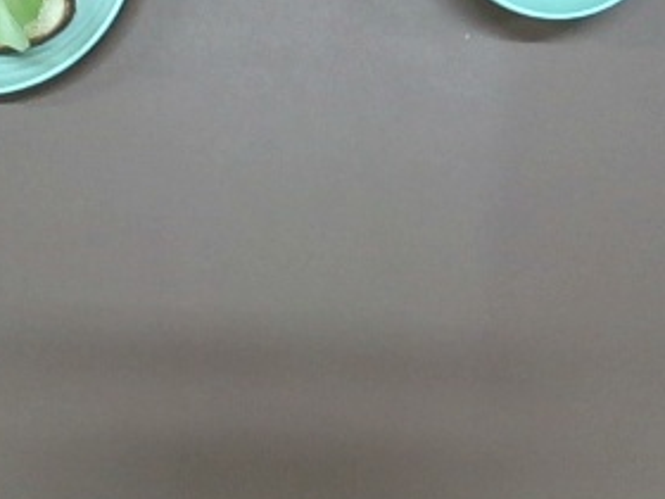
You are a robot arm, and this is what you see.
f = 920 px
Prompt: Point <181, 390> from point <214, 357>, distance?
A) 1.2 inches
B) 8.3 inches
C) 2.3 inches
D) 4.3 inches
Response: A) 1.2 inches

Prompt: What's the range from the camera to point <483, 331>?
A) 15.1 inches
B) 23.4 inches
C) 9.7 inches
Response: B) 23.4 inches

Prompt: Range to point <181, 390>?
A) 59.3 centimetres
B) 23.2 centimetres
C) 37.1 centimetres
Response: A) 59.3 centimetres

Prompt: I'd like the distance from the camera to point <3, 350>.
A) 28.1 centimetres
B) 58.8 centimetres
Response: B) 58.8 centimetres

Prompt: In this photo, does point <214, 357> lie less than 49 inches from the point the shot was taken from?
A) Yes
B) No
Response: A) Yes

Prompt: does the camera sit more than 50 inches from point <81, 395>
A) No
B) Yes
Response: A) No

